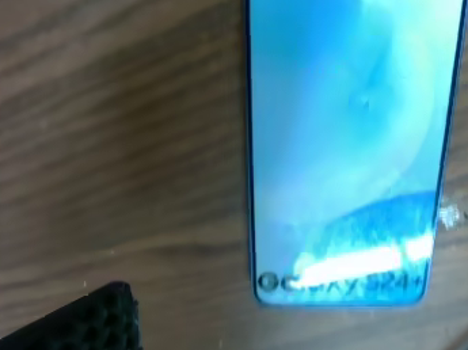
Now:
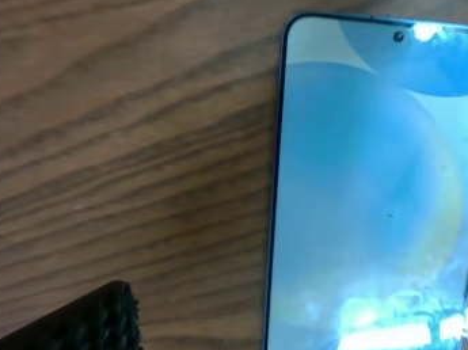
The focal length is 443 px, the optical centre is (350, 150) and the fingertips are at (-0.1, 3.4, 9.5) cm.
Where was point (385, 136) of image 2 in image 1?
[353, 25]
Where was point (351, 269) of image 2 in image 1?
[329, 165]
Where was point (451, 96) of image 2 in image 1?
out of view
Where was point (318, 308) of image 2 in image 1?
[300, 208]
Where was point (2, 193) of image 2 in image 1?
out of view
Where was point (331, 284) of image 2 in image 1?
[310, 183]
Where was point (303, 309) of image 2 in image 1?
[286, 207]
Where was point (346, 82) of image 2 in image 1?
out of view
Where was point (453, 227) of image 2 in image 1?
[424, 114]
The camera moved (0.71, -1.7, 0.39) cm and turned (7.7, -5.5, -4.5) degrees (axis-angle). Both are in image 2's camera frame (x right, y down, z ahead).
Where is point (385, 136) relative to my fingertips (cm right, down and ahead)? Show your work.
Match in image 1: (353, 25)
Lens distortion: small
Without the rotation = (353, 25) rotated by (-7.7, 5.5, 4.5) degrees = (402, 89)
Shift in y = 89 − 136 = -47 px
Pixels from centre = 89 − 150 = -61 px
Depth = (focal length × move down − pixels from centre × move ahead) / shift = (443 × (-1.7) − (-61) × 0.39) / (-47) = (-753.1 − (-23.79)) / (-47) = -729.31 / (-47) = 15.5 cm
Right of the camera = (x − centre x) × depth / focal length = (385 − 350) × 15.5 / 443 = 1.2 cm
Down from the camera = (y − centre y) × depth / focal length = (136 − 150) × 15.5 / 443 = -0.5 cm
From the fingertips = (right, down, depth) − fingertips = (1.2, -0.5, 15.5) − (-0.1, 3.4, 9.5) = (1.3, -3.9, 6.0) cm
Between the fingers? no
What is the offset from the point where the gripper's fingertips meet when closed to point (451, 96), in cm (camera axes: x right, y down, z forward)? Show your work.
Match in image 1: out of view, so can't triangulate
Depth ≈ 14.6 cm
Right of the camera = (x − centre x) × depth / focal length = (451 − 350) × 14.6 / 443 = 3.3 cm
Down from the camera = (y − centre y) × depth / focal length = (96 − 150) × 14.6 / 443 = -1.8 cm
From the fingertips = (right, down, depth) − fingertips = (3.3, -1.8, 14.6) − (-0.1, 3.4, 9.5) = (3.4, -5.2, 5.1) cm
Between the fingers? no
